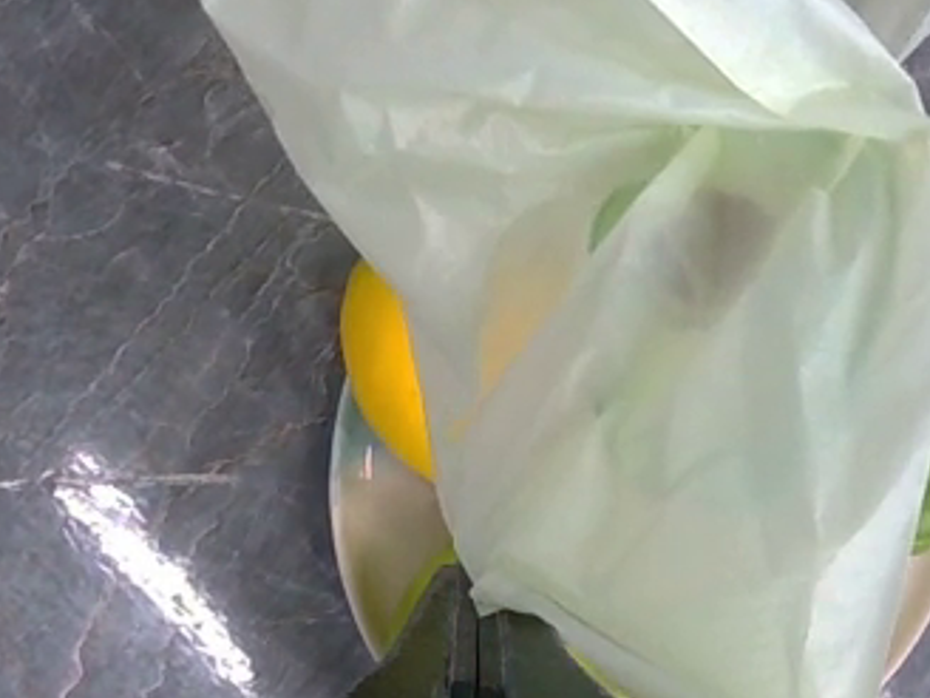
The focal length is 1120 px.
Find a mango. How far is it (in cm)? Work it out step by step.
Location: (384, 367)
Edge pixels: (358, 262), (401, 462)
Apparent span = √((401 − 358)² + (462 − 262)²) = 205 px
Actual span ≈ 5.2 cm
Distance from the camera = focal length × actual span / apparent span = 1120 × 5.2 / 205 = 28.4 cm
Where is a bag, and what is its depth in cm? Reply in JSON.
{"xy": [645, 188], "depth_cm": 13.4}
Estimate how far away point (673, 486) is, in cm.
12.0
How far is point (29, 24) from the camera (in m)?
0.28
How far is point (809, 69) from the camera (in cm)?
12.6
